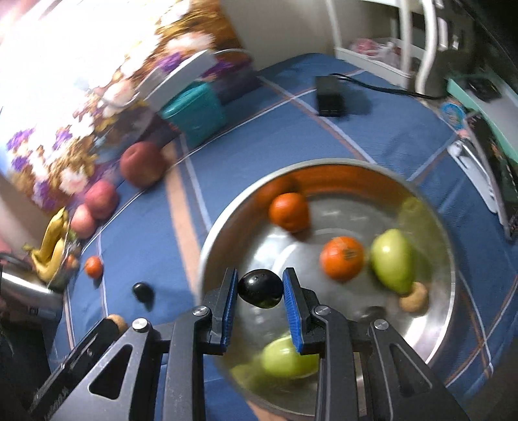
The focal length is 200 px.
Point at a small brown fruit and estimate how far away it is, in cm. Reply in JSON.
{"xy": [414, 297], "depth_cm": 11.5}
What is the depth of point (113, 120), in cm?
25.6
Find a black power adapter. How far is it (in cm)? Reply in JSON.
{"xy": [329, 94], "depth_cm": 20.8}
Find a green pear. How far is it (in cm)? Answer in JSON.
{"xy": [391, 258], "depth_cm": 12.4}
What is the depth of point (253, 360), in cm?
14.8
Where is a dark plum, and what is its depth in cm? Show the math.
Pixel: (260, 289)
Endpoints: (251, 305), (270, 270)
Span in the image = √((270 − 251)² + (305 − 270)²) = 40 px
True span ≈ 2.4 cm
Distance = focal length × true span / span in the image = 200 × 2.4 / 40 = 12.0 cm
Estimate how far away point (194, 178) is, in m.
0.27
